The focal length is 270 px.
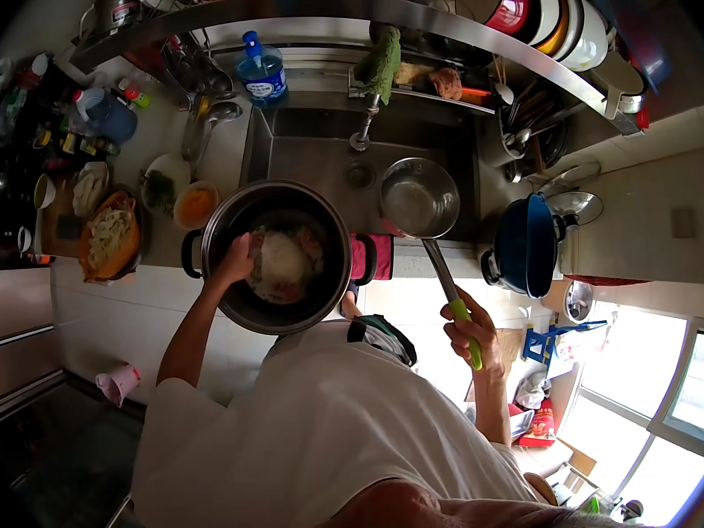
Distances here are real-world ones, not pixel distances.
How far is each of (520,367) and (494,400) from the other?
5.454ft

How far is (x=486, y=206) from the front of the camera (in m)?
0.731

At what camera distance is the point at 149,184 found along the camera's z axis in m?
0.575

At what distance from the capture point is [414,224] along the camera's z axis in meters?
0.556

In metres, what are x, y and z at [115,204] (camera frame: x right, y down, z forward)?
(-0.671, -0.162, 0.532)

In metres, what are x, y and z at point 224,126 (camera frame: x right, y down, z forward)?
(-0.344, -0.367, 0.602)

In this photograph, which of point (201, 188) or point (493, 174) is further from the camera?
point (493, 174)

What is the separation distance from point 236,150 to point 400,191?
1.462 ft

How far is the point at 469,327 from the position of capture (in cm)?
35.8

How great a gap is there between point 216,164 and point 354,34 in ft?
1.599

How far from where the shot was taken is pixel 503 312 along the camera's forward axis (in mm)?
1631

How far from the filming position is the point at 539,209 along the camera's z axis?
1.783ft

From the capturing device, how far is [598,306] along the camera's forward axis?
50.34 inches

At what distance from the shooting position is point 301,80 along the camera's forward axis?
2.159 ft

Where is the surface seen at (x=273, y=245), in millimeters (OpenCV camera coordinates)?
(-176, -41, 591)

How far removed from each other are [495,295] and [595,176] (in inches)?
47.21

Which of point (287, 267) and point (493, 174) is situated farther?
point (493, 174)

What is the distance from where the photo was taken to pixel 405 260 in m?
0.700

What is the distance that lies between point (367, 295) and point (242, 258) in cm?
106.6

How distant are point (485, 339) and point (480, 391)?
110 mm
